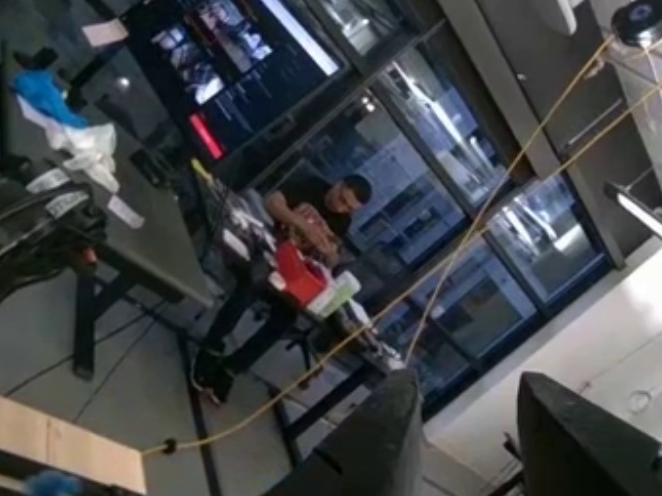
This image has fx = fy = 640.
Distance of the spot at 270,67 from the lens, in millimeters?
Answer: It's roughly 1228 millimeters from the lens.
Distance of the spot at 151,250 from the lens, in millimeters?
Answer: It's roughly 1295 millimeters from the lens.
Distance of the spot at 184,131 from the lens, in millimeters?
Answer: It's roughly 1293 millimeters from the lens.
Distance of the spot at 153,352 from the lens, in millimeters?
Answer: It's roughly 3090 millimeters from the lens.
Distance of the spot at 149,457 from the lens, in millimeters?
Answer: It's roughly 2478 millimeters from the lens.
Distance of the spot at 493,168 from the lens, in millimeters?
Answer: It's roughly 3879 millimeters from the lens.
